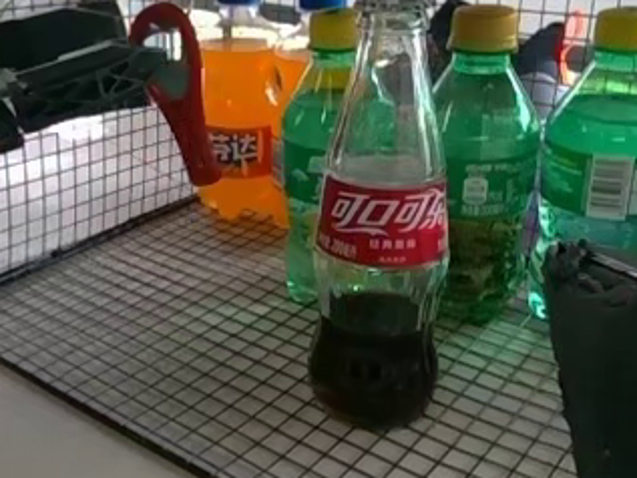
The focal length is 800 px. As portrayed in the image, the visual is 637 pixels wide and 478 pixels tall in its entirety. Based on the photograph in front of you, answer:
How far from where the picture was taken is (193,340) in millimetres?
396

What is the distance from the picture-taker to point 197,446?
329mm

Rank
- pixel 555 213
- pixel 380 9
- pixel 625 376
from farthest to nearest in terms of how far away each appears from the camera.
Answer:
pixel 555 213 > pixel 380 9 > pixel 625 376

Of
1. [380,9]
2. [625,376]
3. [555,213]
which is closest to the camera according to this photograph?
[625,376]

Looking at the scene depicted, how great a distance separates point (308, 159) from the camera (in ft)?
1.28

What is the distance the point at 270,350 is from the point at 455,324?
0.10m

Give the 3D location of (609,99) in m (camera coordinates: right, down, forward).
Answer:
(0.130, -0.064, 0.381)

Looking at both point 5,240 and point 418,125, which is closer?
point 418,125

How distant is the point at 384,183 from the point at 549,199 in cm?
11.8

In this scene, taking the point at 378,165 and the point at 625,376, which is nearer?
the point at 625,376

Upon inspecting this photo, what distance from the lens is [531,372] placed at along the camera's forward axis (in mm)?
393

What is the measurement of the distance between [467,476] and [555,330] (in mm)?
238

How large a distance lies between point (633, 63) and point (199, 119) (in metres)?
0.20

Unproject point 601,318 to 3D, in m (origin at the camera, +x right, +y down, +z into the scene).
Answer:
(0.030, 0.008, 0.092)

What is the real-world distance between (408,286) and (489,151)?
9.9cm

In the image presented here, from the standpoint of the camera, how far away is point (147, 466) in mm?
317

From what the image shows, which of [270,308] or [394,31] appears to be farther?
[270,308]

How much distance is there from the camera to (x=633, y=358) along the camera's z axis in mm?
85

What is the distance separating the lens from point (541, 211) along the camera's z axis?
404 millimetres

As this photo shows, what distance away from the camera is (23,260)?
0.46 metres

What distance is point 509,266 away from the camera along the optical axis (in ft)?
1.36

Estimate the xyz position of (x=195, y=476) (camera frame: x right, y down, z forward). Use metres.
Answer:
(-0.049, 0.094, 0.314)

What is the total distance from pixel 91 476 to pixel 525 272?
242 millimetres
